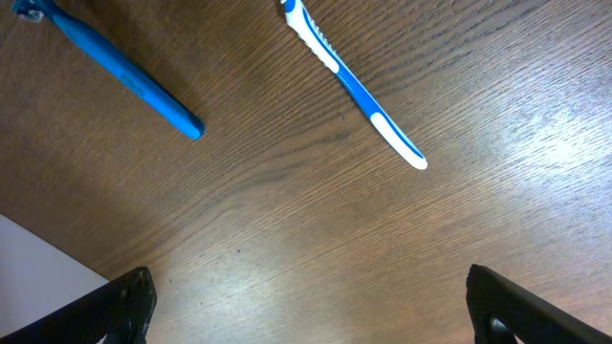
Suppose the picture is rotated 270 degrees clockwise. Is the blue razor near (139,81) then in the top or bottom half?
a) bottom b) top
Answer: a)
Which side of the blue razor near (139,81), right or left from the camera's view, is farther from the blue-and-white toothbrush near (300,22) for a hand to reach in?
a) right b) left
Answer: b)
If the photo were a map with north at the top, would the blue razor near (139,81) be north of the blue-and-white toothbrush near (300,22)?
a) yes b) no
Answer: b)
